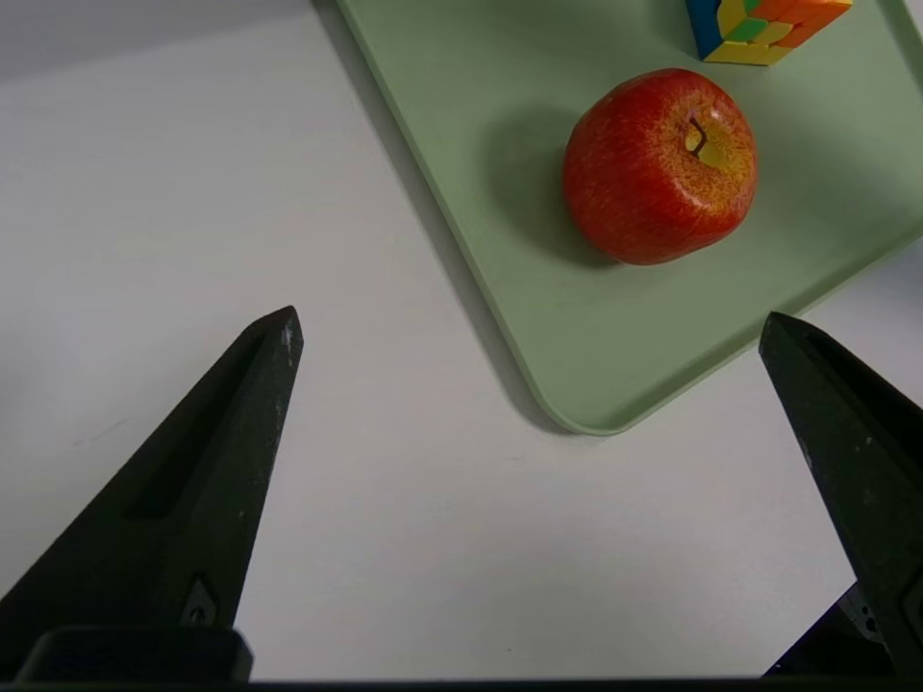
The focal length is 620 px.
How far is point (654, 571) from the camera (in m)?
0.28
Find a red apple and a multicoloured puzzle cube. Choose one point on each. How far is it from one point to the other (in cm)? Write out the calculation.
Red apple: pixel (661, 162), depth ≈ 23.4 cm
Multicoloured puzzle cube: pixel (766, 28), depth ≈ 32.4 cm
Offset across the image ≈ 12.9 cm
Depth offset = 32.4 - 23.4 = 9.0 cm
Distance = √(offset across the image² + depth offset²) = √(12.9² + 9.0²) = 15.7 cm
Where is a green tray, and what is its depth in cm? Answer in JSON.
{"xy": [602, 366], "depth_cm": 28.7}
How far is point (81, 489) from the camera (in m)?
0.21
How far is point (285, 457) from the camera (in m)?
0.23
